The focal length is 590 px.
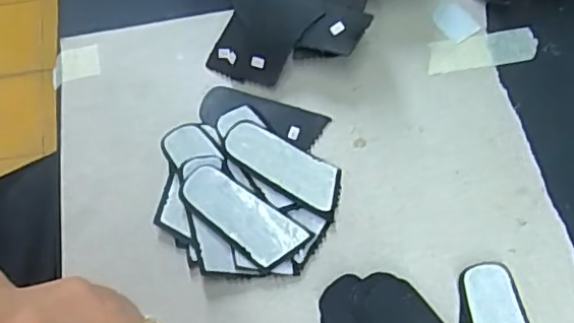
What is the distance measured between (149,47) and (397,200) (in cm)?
18.3

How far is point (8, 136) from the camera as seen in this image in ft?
3.960

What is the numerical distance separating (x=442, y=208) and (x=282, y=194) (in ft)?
0.294

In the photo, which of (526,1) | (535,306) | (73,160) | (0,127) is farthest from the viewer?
(0,127)

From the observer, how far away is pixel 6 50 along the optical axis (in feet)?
4.195

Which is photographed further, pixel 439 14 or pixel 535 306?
pixel 439 14

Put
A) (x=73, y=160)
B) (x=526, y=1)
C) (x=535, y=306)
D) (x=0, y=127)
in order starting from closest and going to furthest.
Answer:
(x=535, y=306) < (x=73, y=160) < (x=526, y=1) < (x=0, y=127)

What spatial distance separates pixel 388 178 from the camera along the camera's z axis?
1.104 ft

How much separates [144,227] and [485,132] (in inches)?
8.10

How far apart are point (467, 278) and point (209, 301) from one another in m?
0.136

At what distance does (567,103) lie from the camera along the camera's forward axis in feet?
1.175

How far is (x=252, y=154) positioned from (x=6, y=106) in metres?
1.077

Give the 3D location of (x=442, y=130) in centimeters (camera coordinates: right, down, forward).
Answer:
(9.3, -1.9, 34.9)

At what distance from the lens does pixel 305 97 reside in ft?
1.173

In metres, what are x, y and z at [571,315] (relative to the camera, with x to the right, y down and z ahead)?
(0.146, 0.079, 0.300)

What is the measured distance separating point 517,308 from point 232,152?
17.1 cm

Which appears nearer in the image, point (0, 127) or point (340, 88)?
point (340, 88)

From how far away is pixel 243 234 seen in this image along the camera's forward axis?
12.25 inches

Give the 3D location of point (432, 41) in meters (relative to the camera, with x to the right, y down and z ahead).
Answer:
(0.093, -0.077, 0.375)

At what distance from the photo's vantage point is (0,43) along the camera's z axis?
50.66 inches

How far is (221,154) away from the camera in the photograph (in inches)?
13.03

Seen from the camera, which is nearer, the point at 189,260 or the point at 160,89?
the point at 189,260

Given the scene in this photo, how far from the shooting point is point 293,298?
30.8 centimetres
